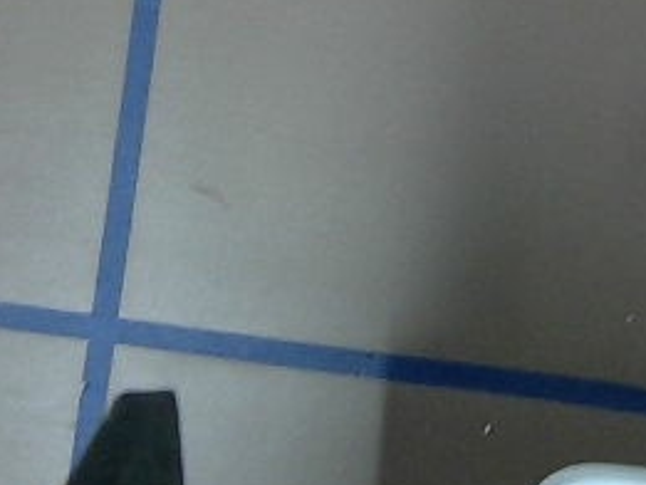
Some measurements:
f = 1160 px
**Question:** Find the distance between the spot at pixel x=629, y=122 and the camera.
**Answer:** approximately 16.2 inches

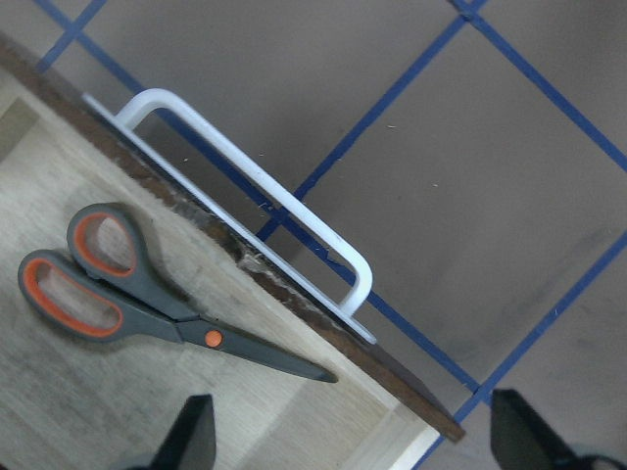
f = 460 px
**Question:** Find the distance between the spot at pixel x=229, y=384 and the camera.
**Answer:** approximately 11.2 inches

